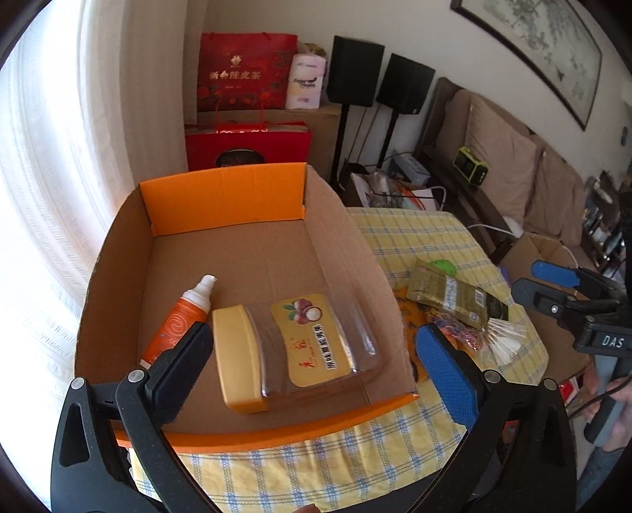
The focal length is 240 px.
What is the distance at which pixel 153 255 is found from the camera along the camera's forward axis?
28.6cm

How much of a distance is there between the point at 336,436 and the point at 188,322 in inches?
7.01

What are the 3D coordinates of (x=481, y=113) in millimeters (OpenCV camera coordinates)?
(683, -576, 696)

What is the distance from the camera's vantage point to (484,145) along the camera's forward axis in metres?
0.73

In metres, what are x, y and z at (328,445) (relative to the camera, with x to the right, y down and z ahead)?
(0.013, 0.174, 0.172)

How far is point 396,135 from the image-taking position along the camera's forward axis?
3.232 ft

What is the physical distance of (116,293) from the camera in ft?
0.61

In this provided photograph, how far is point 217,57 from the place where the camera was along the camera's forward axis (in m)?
0.38

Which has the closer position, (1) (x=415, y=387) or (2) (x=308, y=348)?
(1) (x=415, y=387)

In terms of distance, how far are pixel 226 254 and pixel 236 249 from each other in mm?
16

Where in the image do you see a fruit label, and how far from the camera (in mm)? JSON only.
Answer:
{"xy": [292, 343], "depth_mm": 176}

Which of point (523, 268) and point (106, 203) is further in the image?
point (523, 268)

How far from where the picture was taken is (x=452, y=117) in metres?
0.81

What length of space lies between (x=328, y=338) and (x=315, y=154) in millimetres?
585

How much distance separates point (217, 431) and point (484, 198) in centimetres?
88.2

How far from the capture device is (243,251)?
314mm

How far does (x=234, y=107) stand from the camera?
48.7 centimetres

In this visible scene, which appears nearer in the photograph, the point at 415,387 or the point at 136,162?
the point at 415,387
